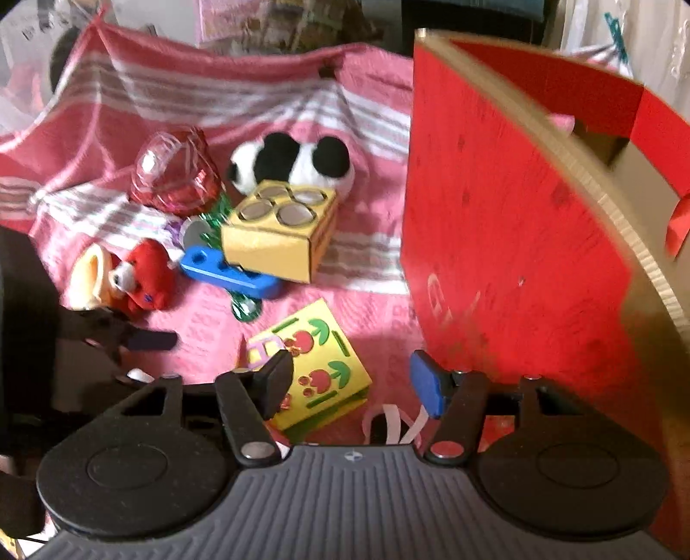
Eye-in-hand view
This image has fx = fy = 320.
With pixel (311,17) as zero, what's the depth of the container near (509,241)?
-13.8 in.
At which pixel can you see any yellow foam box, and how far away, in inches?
(319,366), 9.0 in
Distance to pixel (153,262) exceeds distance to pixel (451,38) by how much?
6.1 in.
